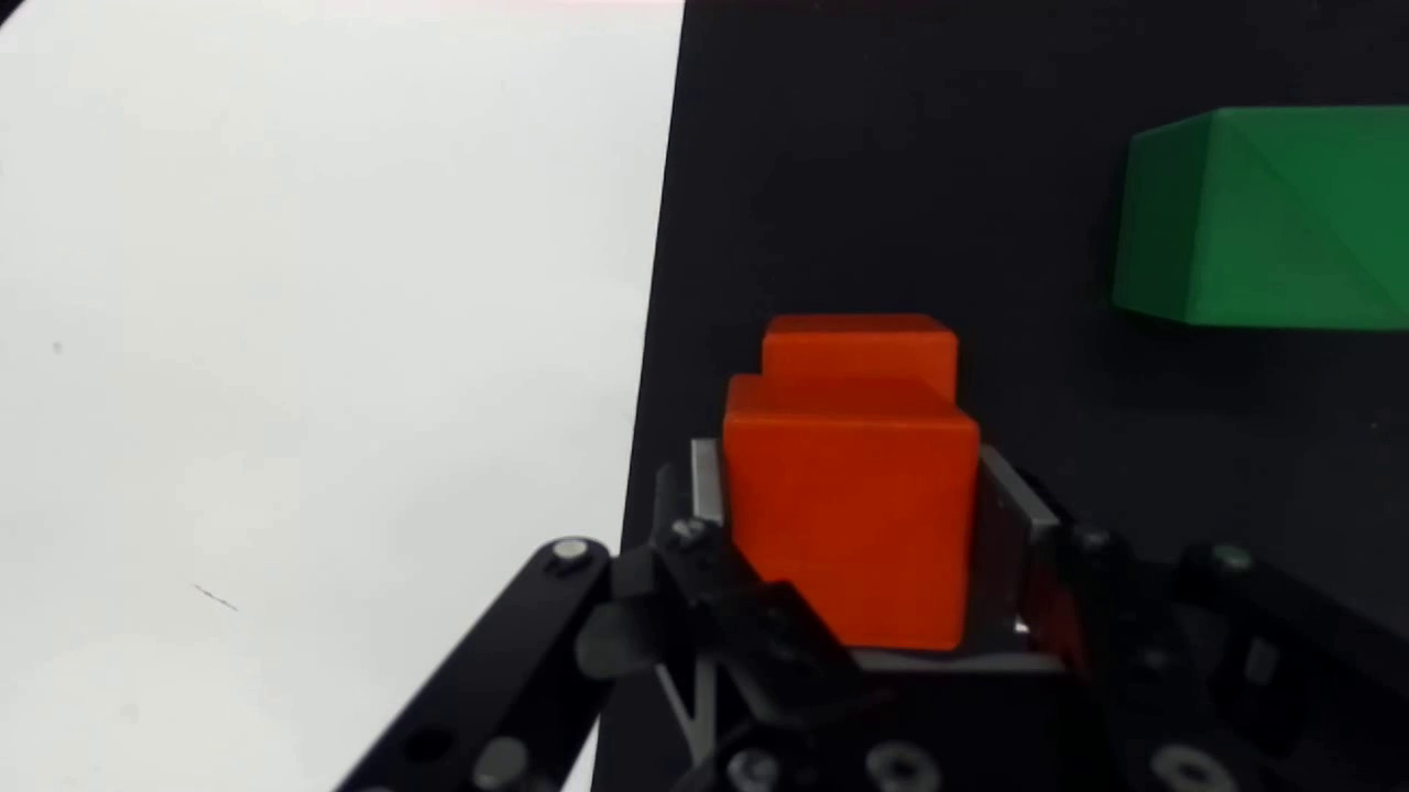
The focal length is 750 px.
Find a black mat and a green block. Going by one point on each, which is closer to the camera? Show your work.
Black mat: pixel (882, 166), depth ≈ 23.3 cm
Green block: pixel (1300, 220), depth ≈ 17.3 cm
Compare the depths: 17.3 < 23.3
Answer: green block
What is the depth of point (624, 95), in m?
0.241
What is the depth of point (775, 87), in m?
0.233
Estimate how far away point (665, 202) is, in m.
0.245
